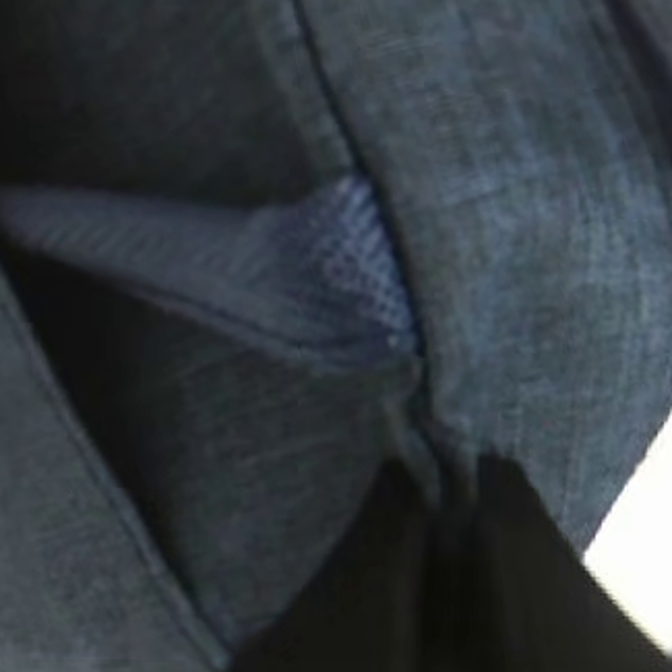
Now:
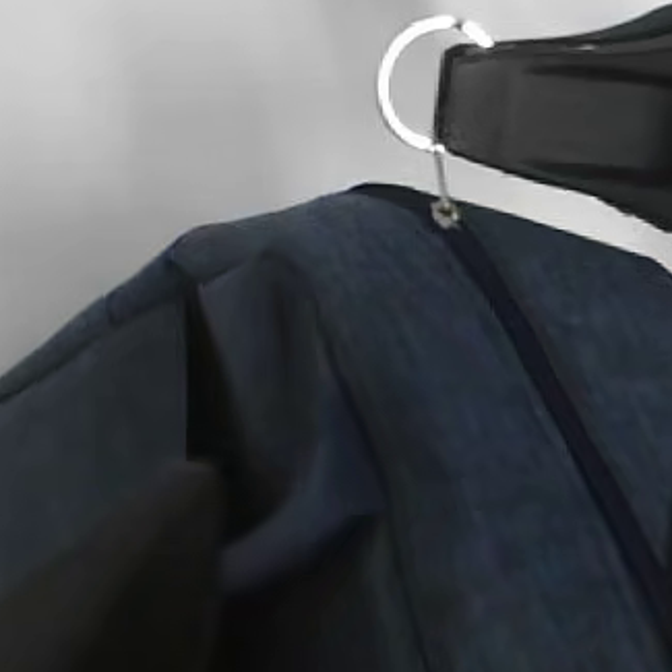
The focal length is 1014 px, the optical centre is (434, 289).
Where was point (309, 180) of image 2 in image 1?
out of view
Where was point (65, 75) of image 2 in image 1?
out of view
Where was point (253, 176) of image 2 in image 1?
out of view
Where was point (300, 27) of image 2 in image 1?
out of view
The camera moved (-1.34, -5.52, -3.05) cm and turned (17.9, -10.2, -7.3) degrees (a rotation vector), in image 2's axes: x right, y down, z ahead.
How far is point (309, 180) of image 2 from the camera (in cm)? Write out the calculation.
Same point in image 1: out of view, so can't triangulate
Depth by eye: about 40.6 cm
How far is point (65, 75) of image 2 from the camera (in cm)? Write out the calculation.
Same point in image 1: out of view, so can't triangulate
Depth by eye: about 36.7 cm
